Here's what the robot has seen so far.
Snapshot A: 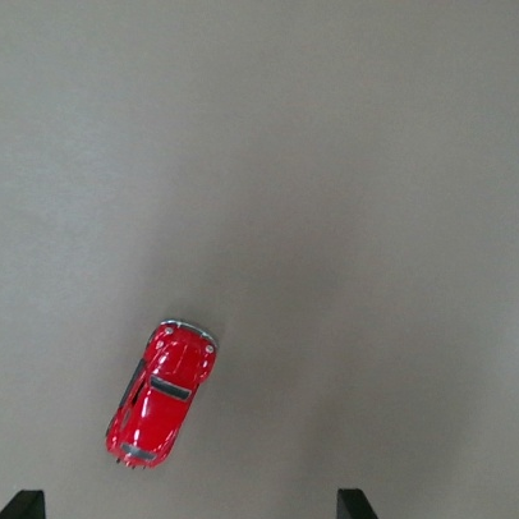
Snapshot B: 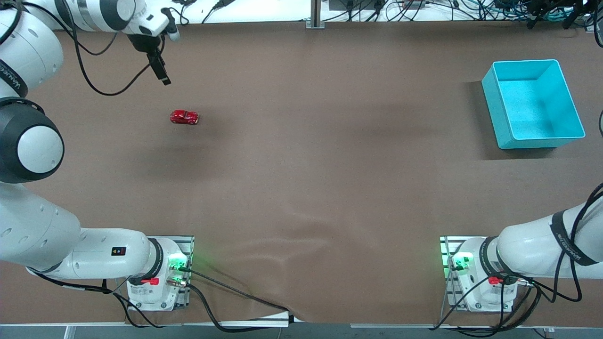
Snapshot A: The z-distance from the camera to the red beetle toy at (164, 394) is 33.9 cm.
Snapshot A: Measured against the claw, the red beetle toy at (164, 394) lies left.
